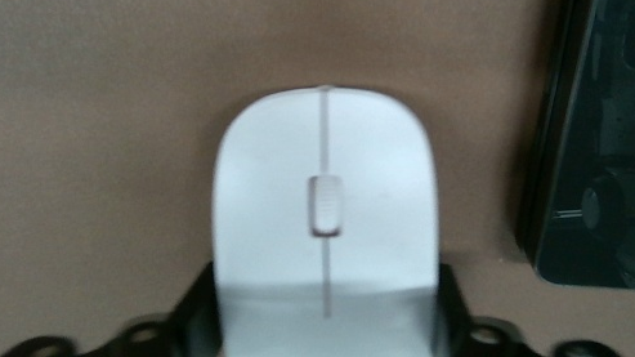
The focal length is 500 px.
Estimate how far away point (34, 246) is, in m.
0.147
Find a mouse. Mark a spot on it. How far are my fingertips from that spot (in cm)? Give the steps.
Where the fingertips would meet: at (328, 303), depth: about 16.4 cm
Mouse: at (325, 193), depth: about 12.7 cm
Forward = object depth - fingertip depth = 12.7 - 16.4 = -3.7 cm
Right of the fingertips: about 0.2 cm
Down from the fingertips: about -4.2 cm
Distance = sqrt(forward^2 + right^2 + down^2) = sqrt((-3.7)^2 + 0.2^2 + (-4.2)^2) = 5.6 cm
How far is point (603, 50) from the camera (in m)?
0.120
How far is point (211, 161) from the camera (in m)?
0.141
